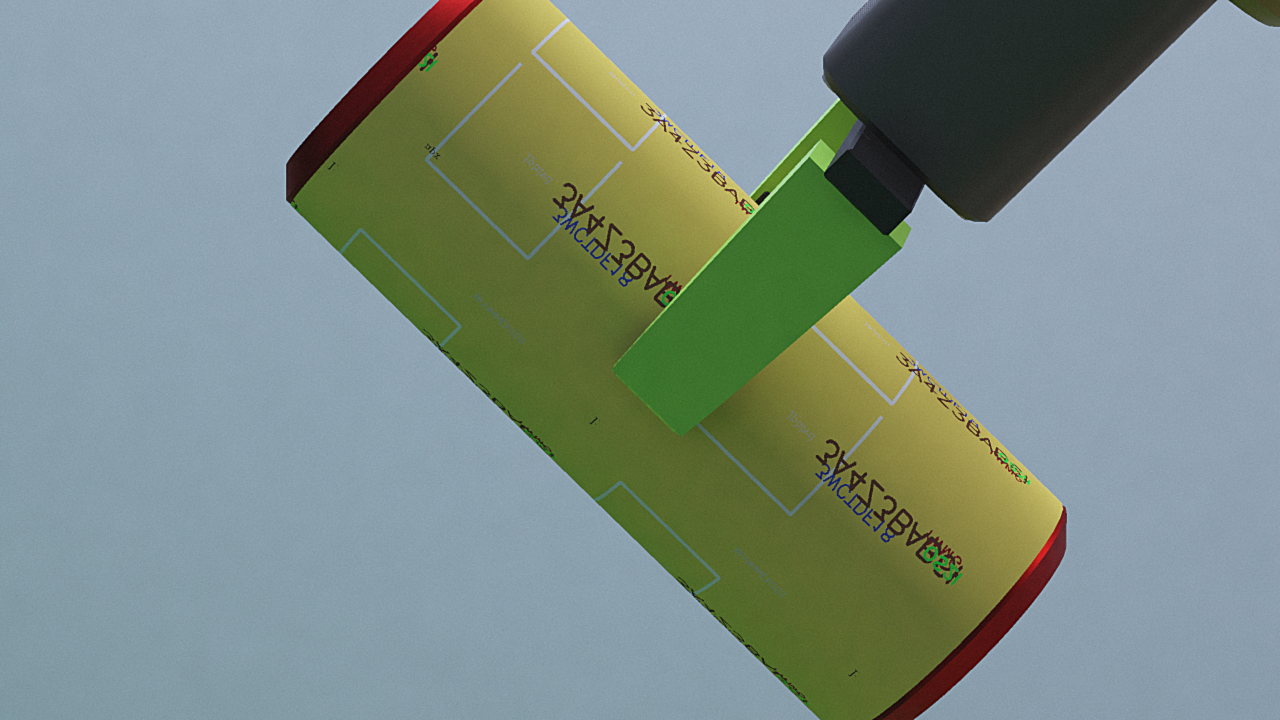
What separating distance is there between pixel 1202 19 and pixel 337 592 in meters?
1.044

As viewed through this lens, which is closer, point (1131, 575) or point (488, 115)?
point (488, 115)

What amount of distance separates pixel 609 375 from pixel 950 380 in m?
3.104

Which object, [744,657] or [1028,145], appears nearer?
[1028,145]

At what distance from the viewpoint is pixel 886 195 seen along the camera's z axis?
0.542 meters

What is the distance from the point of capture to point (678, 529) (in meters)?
0.585

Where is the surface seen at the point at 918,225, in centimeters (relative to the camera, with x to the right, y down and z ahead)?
(27.7, -13.4, 366.2)

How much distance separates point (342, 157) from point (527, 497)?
3.156 m

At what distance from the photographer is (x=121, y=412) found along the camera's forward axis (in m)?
3.778

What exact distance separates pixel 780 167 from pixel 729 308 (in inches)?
2.62

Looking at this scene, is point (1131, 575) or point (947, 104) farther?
point (1131, 575)

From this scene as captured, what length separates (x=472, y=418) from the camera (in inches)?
146.86

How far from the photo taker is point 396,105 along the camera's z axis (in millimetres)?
572

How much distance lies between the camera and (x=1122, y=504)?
143.63 inches

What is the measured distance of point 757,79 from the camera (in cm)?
367.6

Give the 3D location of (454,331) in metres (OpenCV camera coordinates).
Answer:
(-0.030, -0.005, 0.585)

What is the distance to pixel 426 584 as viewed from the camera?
147.43 inches

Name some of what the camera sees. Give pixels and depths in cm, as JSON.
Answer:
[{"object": "can", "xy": [571, 267], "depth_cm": 57.3}]
